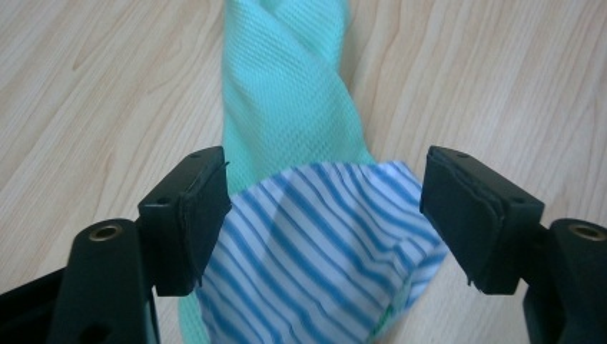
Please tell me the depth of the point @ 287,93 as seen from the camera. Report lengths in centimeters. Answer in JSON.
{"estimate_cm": 15}
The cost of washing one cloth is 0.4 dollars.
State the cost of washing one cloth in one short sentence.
Washing one cloth costs 0.4 dollars.
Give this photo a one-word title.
Fabric
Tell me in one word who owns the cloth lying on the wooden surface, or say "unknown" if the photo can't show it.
Unknown
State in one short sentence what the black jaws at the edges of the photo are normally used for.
They are normally used for gripping and picking up objects.
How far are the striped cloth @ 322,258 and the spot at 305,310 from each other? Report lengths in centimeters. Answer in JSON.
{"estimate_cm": 2}
